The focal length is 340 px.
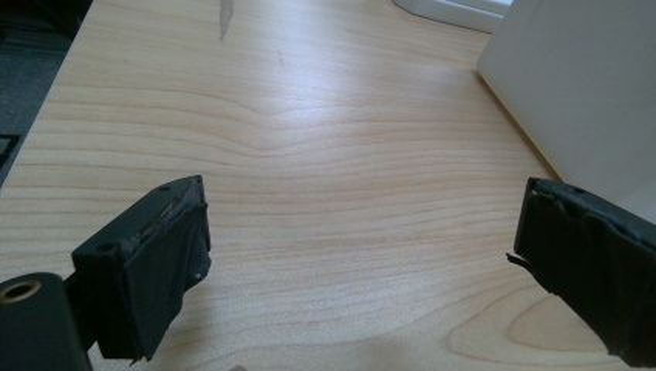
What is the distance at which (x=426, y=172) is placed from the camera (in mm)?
170

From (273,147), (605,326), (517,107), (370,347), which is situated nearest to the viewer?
(605,326)

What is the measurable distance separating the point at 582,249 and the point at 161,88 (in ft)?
0.553

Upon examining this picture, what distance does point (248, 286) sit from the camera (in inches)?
4.26

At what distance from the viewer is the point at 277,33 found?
0.220 meters

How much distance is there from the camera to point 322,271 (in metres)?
0.119

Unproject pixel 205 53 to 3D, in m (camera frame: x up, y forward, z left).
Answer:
(0.072, 0.184, 0.067)

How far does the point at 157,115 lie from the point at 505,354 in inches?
6.54

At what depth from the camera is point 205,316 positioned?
9.9 cm

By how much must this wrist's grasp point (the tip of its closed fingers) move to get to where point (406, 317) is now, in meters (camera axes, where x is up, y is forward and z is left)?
(-0.040, 0.004, -0.017)

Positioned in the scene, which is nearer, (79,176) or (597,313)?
(597,313)

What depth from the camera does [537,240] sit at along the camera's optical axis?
0.086 meters

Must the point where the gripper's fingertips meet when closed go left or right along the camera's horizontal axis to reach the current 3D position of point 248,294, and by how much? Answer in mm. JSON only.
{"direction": "left", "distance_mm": 36}

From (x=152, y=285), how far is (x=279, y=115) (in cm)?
11.8

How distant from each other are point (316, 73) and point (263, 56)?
0.033 meters

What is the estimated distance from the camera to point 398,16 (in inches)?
12.05

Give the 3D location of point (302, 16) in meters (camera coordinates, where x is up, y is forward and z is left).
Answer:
(0.126, 0.248, 0.018)

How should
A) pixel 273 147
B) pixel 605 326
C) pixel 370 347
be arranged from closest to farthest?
pixel 605 326 < pixel 370 347 < pixel 273 147

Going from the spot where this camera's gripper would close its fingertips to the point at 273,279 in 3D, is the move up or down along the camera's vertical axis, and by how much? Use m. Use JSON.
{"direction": "down", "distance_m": 0.025}

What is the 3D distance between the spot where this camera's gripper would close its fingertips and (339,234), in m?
0.023

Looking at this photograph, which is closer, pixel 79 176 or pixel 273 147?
pixel 79 176

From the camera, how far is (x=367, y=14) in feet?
0.938

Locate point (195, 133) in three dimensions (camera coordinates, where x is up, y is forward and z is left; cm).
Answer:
(2.2, 14.4, 5.6)

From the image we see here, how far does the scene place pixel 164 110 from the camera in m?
0.148

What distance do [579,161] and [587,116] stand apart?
24mm

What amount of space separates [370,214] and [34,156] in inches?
4.96

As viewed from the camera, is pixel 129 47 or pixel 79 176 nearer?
pixel 79 176
